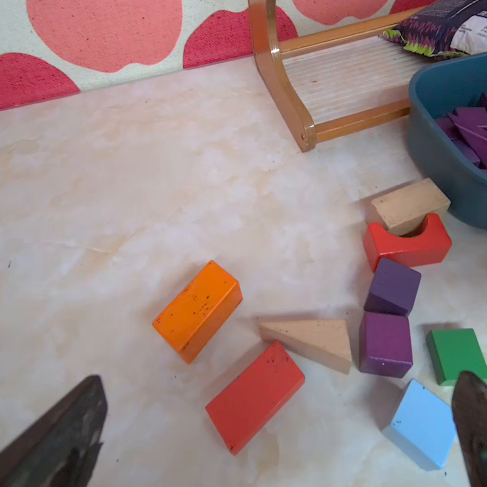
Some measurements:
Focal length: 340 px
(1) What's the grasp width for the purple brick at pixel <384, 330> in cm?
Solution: 3.2
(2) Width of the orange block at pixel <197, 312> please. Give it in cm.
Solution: 3.7
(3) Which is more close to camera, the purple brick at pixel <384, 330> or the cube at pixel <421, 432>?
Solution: cube
